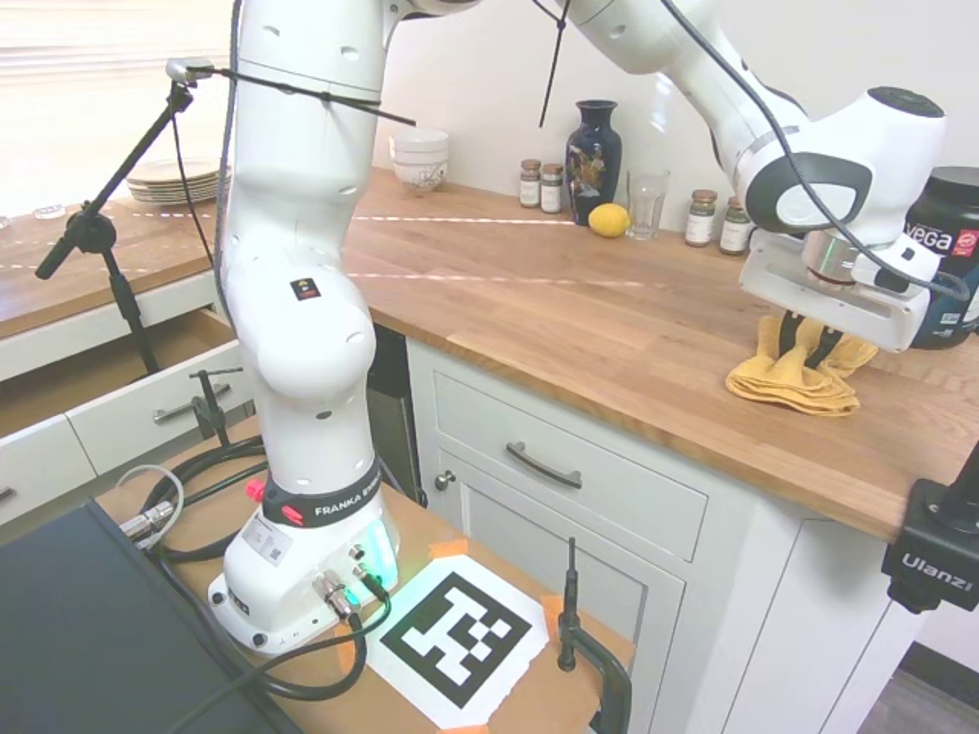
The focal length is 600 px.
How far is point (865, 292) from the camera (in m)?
0.65
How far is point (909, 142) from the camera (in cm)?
53.9
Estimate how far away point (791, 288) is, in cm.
71.0
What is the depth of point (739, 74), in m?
0.61
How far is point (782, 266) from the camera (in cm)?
70.7
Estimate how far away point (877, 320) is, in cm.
65.7
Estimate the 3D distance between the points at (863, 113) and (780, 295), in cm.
23.0
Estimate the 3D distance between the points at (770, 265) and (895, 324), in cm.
14.6
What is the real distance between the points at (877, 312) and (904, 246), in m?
0.07
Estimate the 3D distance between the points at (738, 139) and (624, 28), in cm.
21.2
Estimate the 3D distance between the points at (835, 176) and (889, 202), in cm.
7.2
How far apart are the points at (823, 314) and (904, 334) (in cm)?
8.3
